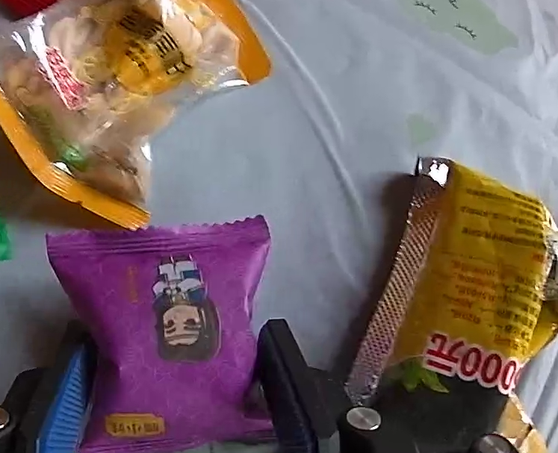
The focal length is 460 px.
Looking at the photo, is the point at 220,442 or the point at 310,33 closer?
the point at 220,442

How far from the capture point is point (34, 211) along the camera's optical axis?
0.446 ft

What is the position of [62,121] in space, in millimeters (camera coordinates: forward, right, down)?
(117, -61, -30)

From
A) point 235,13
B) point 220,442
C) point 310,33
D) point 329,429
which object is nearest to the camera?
point 329,429

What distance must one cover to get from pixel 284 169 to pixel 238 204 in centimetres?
2.0

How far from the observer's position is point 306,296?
0.136m

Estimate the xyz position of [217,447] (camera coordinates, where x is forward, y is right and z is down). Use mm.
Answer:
(118, -15, 62)

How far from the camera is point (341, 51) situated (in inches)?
6.64

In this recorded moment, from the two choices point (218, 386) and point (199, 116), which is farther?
point (199, 116)

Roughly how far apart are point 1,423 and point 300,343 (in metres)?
0.085

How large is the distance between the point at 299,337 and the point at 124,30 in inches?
4.13

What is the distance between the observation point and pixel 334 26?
0.173 meters

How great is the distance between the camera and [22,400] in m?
0.076

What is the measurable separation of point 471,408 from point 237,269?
68 mm

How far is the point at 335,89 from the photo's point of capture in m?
0.162

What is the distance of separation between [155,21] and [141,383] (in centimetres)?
9.9

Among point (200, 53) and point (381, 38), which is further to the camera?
point (381, 38)

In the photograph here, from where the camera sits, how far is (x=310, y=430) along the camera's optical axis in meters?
0.079

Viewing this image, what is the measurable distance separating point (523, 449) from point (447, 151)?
4.06 inches

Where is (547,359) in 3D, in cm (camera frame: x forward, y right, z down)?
(13.7, 9.7, 4.6)

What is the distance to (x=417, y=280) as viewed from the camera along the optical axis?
126 mm

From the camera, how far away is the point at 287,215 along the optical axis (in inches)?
5.67

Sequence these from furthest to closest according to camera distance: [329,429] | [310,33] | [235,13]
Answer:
[310,33]
[235,13]
[329,429]
